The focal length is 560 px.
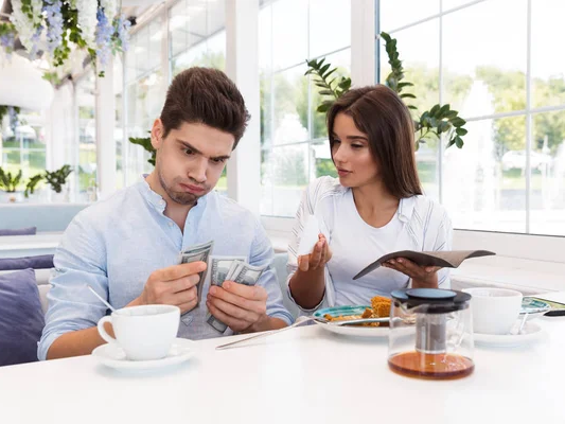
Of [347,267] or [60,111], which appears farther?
[60,111]

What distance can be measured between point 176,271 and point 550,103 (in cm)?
168

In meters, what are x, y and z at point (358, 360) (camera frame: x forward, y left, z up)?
(0.94, -0.13, -0.25)

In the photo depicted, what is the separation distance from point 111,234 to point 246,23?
2817mm

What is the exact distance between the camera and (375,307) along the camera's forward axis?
3.87 feet

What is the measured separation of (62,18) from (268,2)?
5.58 feet

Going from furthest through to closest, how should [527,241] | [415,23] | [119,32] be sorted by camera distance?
[119,32] → [415,23] → [527,241]

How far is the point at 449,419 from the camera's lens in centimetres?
69

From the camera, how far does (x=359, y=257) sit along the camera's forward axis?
1.84 m

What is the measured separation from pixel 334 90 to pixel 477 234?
0.92 meters

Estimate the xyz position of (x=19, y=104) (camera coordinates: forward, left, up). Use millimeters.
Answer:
(4867, 2266, 927)

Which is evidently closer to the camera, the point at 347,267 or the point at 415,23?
the point at 347,267

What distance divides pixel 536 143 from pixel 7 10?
11.6ft

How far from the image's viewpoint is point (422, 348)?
34.6 inches

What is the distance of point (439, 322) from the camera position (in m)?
0.84

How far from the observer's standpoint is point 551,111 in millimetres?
2128

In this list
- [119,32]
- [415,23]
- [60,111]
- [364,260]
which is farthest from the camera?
[60,111]

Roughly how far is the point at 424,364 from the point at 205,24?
465 centimetres

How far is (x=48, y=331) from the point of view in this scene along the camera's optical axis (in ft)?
4.39

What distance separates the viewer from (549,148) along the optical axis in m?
2.15

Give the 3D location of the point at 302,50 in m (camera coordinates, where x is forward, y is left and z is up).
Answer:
(3.76, -0.13, 1.08)

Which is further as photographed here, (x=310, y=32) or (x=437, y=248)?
(x=310, y=32)

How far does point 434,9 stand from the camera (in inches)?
104
